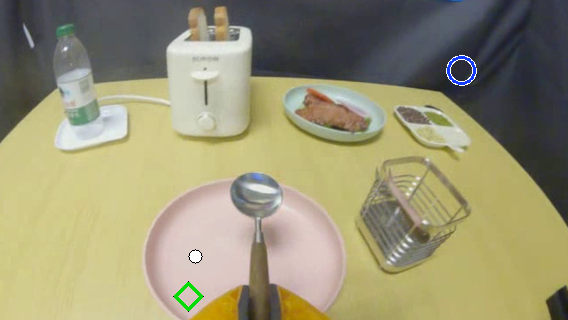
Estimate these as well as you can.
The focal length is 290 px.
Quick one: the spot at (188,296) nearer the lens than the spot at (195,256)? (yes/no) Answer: Yes.
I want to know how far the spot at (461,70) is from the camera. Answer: 0.81 m.
